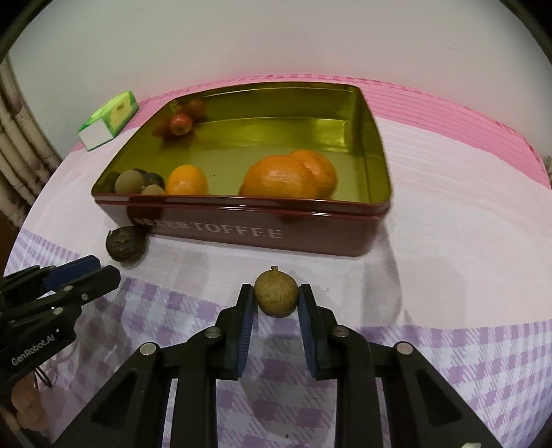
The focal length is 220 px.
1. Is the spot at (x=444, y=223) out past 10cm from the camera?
yes
